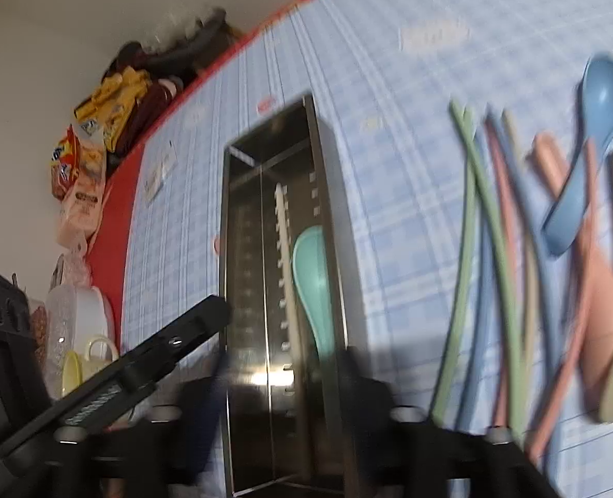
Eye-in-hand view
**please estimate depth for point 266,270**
Its depth is about 25.4 cm.

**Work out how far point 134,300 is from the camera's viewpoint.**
It's about 39.4 cm away.

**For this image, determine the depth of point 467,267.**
Close to 16.2 cm.

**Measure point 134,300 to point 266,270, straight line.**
Looks like 25.4 cm.

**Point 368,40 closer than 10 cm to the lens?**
Nope

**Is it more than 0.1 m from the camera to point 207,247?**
Yep

